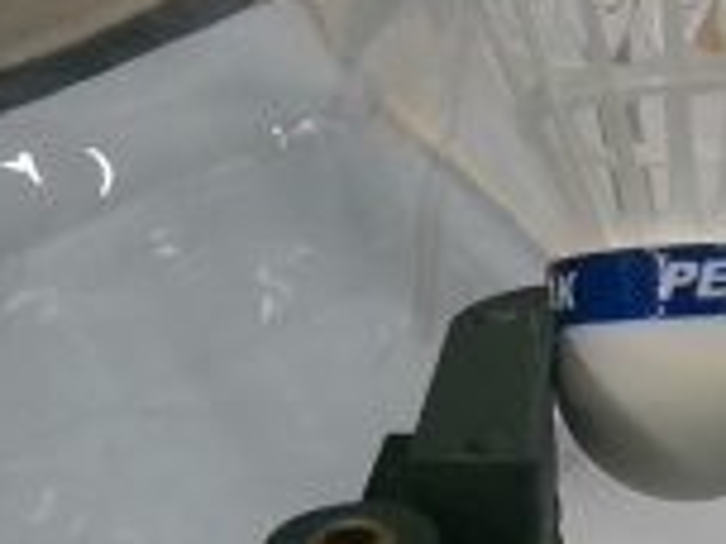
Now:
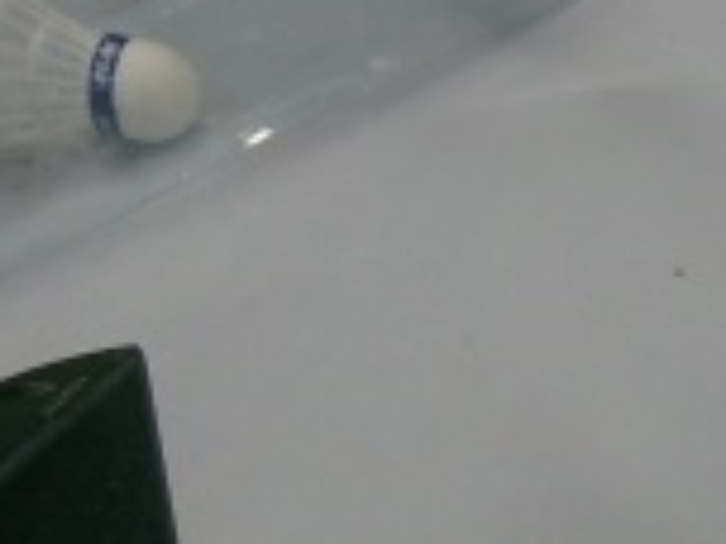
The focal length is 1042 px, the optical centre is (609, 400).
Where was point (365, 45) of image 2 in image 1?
hidden
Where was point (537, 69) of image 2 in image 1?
[588, 519]
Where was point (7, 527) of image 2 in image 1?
on the gripper
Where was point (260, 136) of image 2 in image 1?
out of view
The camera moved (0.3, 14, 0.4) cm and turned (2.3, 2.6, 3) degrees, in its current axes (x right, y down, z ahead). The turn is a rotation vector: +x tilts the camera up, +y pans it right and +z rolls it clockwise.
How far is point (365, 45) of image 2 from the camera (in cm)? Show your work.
In image 1: hidden, so can't triangulate
Estimated depth ≈ 30.7 cm
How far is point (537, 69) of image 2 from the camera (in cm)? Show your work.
In image 1: (588, 519)
Lens distortion: small
Without the rotation = (588, 519) rotated by (-2.3, -2.6, -3) degrees = (548, 564)
Parallax in y = 564 − 69 = 495 px
Pixels from centre = 564 − 400 = 164 px
Depth = (focal length × move down − pixels from centre × move ahead) ÷ parallax = (1042 × 14 − 164 × 0.4) ÷ 495 = (14588 − 65.6) ÷ 495 = 14522.4 ÷ 495 = 29.3 cm
